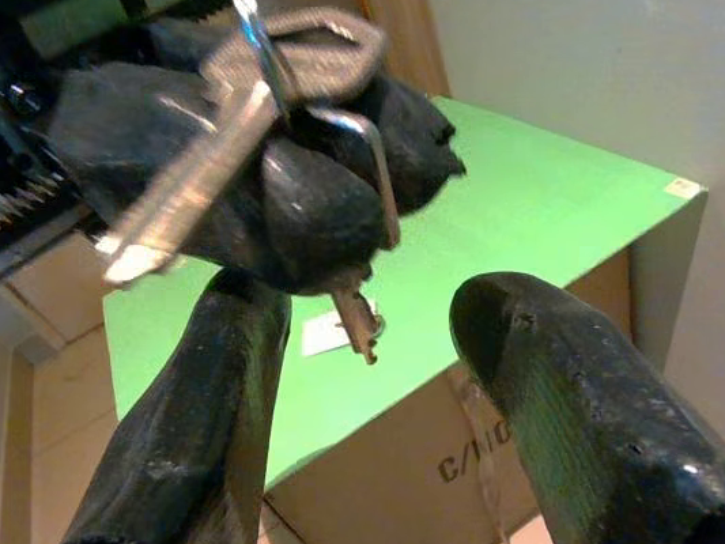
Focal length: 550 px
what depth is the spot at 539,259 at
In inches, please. 21.7 inches
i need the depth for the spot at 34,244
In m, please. 0.116 metres
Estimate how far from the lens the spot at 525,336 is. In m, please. 0.078 metres
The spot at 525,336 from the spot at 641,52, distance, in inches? 21.6 inches
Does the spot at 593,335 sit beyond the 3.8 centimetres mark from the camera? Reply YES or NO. YES
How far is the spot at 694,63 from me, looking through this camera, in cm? 48.4 centimetres
